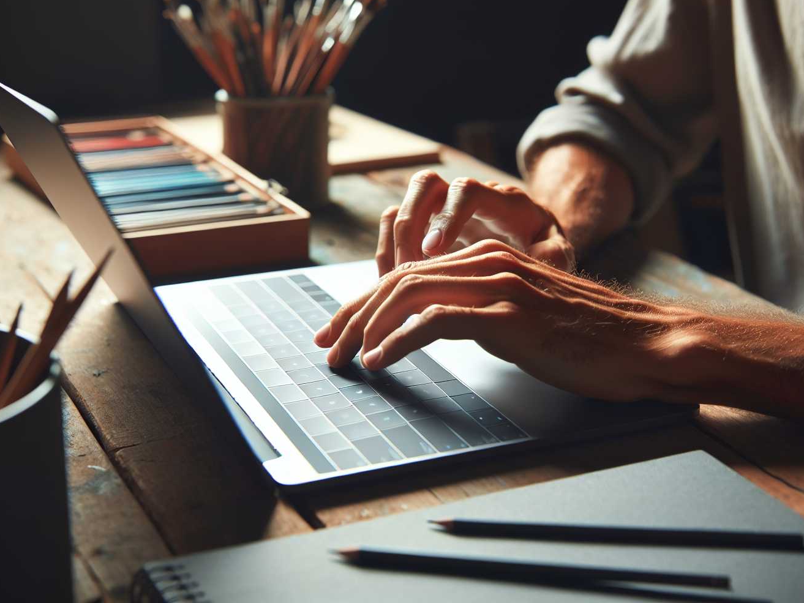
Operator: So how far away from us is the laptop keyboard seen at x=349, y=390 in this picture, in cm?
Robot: 69.6
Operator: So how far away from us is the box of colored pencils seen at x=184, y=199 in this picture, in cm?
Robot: 97.9
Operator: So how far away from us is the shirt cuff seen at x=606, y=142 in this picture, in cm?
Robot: 108.1
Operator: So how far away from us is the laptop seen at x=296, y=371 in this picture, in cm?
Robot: 71.4
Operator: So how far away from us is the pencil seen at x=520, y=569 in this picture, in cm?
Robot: 55.4
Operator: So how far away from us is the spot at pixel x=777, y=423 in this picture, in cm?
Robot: 70.9
